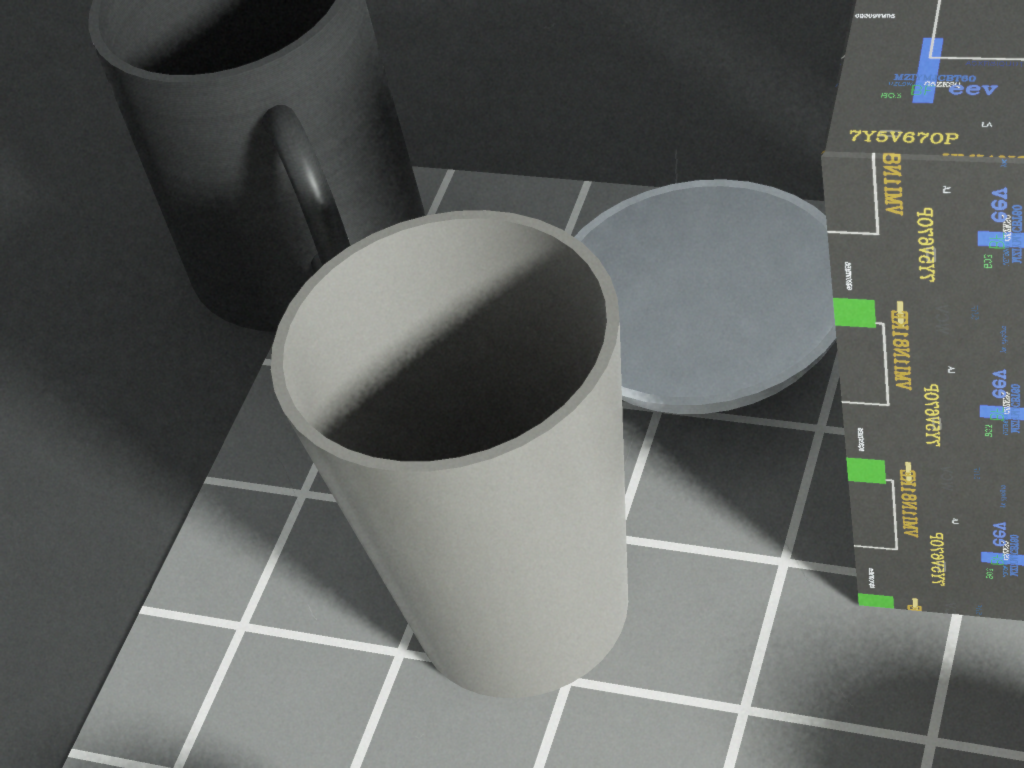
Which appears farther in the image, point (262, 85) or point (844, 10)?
point (844, 10)

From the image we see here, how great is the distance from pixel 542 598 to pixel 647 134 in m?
0.232

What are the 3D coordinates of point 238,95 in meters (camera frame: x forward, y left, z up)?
(0.597, 0.079, 0.083)

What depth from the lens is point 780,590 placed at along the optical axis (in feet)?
1.868

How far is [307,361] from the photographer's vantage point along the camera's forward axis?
1.697 ft

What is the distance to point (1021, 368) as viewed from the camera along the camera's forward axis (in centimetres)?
47.6

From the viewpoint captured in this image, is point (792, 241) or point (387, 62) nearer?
point (792, 241)

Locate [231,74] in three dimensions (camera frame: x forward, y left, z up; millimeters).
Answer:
(592, 80, 88)

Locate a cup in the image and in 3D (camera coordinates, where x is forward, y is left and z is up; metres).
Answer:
(460, 382), at (0.559, 0.014, 0.000)

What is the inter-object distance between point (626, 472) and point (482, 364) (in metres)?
0.072

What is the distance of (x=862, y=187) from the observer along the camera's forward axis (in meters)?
0.445

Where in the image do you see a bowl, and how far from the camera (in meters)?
(715,292), 0.643 meters

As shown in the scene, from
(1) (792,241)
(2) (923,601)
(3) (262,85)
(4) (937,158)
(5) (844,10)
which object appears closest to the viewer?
(4) (937,158)

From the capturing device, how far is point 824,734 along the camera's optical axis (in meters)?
0.537

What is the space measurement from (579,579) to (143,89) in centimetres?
19.8

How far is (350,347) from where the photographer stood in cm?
53.4

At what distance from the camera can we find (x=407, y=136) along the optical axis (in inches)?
28.57

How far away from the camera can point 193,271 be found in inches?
26.38

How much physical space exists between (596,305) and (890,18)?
3.92 inches
